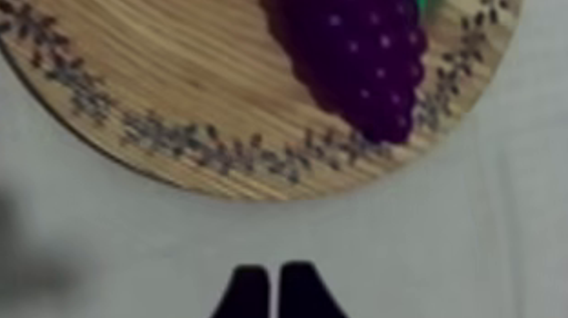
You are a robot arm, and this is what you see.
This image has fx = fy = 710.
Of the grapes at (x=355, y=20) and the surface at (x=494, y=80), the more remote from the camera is the surface at (x=494, y=80).
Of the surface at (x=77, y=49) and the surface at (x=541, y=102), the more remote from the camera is the surface at (x=541, y=102).
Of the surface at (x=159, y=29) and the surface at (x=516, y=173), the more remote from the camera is the surface at (x=516, y=173).
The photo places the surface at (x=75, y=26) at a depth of 33.2 centimetres.
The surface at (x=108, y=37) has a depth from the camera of 33.9 centimetres.
